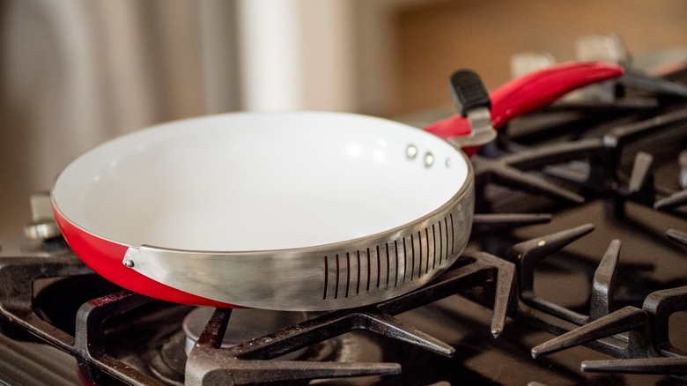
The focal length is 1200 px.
What distance separates the frying pan near x=284, y=204 from the black silicone handle grip near x=468, y=92? Answer in cm. 14.8
What is the true 3D distance from the stainless steel band near x=321, y=264 to the red pan handle near x=528, y=95? Answer in cm. 30.0
Is the red pan handle near x=528, y=95 more distant from the camera than 150 cm? no
I'm wondering how far the point at x=121, y=300 is from the point at x=540, y=133. Answer in cm. 45.0
